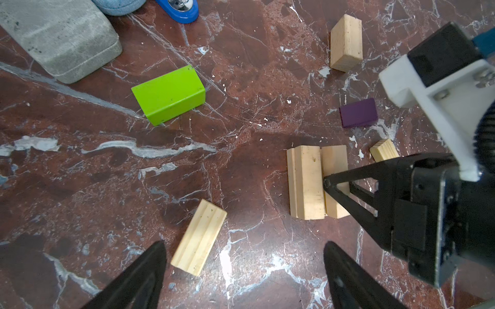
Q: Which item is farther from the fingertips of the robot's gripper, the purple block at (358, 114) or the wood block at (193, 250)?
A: The purple block.
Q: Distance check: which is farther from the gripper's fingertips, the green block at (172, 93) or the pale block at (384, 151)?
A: The pale block.
